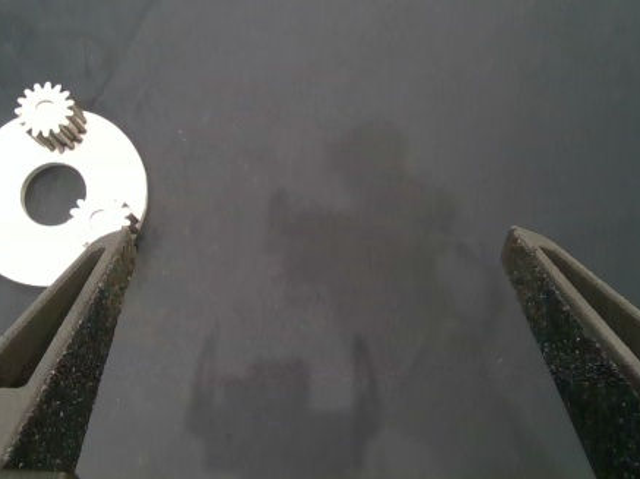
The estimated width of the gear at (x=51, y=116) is 4cm.
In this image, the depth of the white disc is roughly 35cm.
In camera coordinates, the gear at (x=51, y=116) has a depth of 34cm.
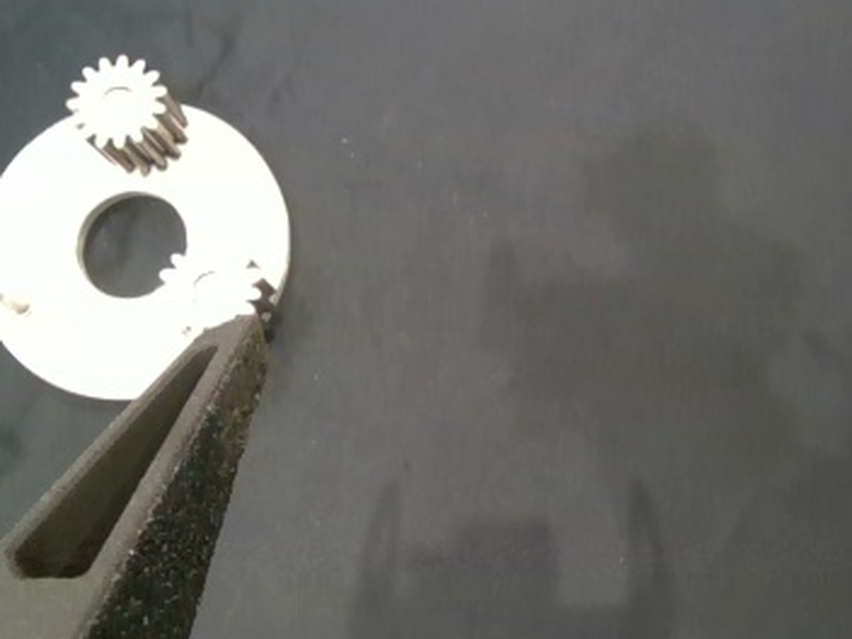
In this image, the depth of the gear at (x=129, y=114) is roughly 33cm.
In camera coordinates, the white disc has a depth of 34cm.
